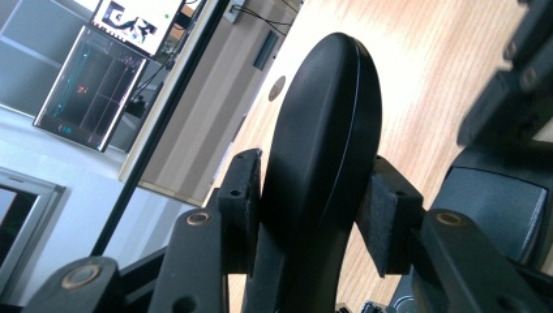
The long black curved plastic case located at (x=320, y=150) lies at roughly 7.7cm from the camera.
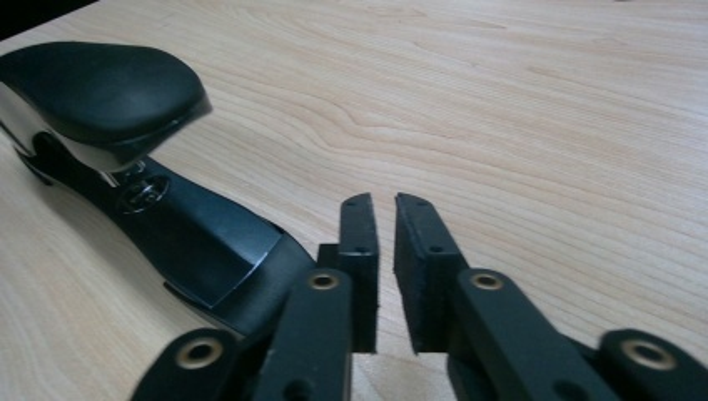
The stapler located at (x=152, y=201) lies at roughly 18.4cm from the camera.
